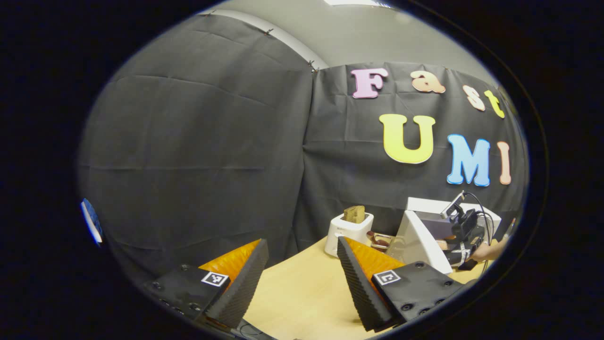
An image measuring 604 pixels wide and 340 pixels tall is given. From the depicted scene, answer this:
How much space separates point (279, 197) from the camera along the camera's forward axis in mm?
840

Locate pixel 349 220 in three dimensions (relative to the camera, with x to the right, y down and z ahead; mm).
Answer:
(185, 205, 545)

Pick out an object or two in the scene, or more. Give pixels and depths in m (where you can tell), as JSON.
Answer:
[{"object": "wooden table", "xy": [302, 288]}, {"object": "small plate", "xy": [380, 240], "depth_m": 0.458}, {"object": "white toaster", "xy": [348, 231], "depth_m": 0.470}, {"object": "microwave", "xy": [424, 205], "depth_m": 0.424}]

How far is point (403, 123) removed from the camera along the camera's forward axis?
69.8cm

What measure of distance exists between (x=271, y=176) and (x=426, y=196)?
87.2 cm

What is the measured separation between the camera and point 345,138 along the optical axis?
0.880m

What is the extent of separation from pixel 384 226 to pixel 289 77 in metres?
1.260

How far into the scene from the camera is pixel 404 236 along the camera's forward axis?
0.326 m

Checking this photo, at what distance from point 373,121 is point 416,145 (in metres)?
0.305

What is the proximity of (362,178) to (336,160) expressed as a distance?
20.1 cm

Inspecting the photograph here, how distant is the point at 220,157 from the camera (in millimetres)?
563

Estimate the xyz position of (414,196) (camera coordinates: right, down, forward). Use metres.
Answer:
(0.617, 0.138, 0.653)

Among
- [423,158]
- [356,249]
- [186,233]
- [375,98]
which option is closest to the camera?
[356,249]

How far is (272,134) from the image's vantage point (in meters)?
0.778

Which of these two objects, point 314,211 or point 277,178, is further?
point 314,211

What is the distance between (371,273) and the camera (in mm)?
73

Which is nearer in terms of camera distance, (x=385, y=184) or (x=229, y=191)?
(x=229, y=191)

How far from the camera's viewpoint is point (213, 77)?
46.6 centimetres
